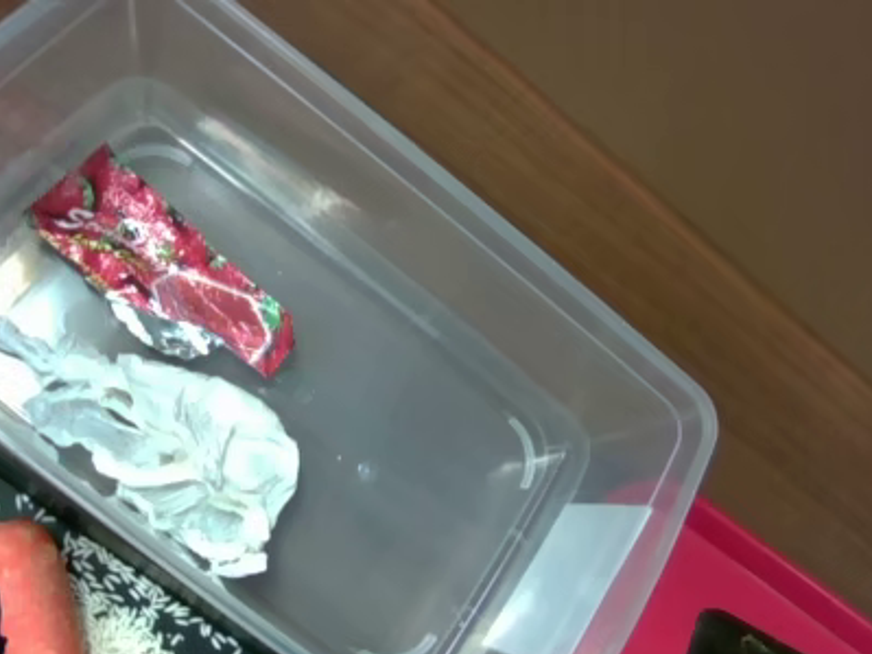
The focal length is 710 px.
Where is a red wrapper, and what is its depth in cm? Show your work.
Pixel: (110, 222)
Opposite edges: (62, 181), (272, 373)
Size in the image = sqrt((272 - 62)^2 + (373 - 181)^2) = 285 px
Physical size: about 13.7 cm
Distance = focal length * physical size / size in the image = 710 * 13.7 / 285 = 34.1 cm
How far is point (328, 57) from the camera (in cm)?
41.4
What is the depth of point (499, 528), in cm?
37.2
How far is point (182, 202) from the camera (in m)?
0.366
